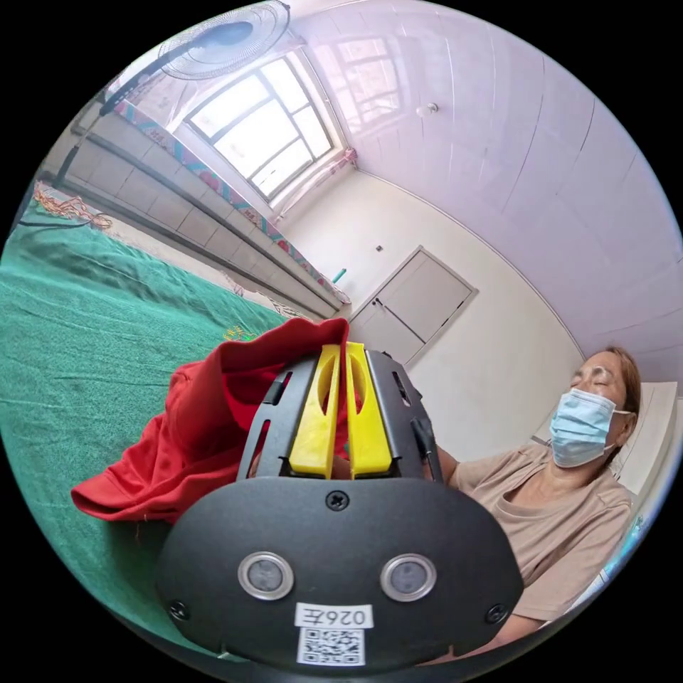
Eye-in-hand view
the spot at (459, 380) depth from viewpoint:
8.2 feet
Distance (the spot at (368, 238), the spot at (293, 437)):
11.9 feet
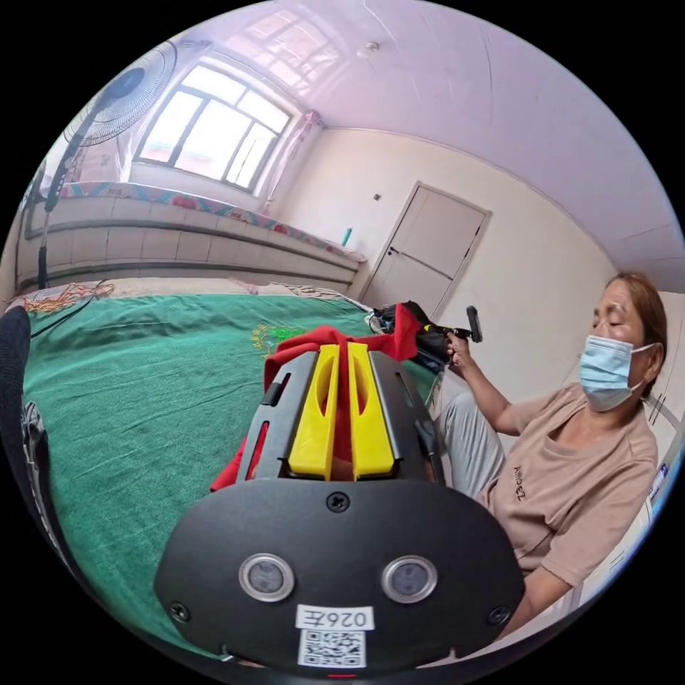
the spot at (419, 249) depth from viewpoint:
8.3 feet
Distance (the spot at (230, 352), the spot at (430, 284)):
9.0 feet
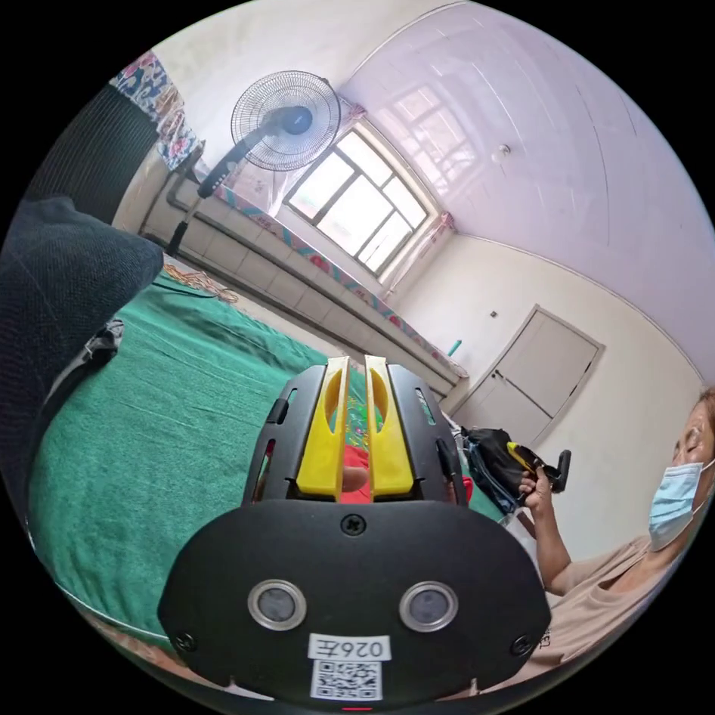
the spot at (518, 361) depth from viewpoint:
7.8 feet
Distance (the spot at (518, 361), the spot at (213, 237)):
11.2 feet
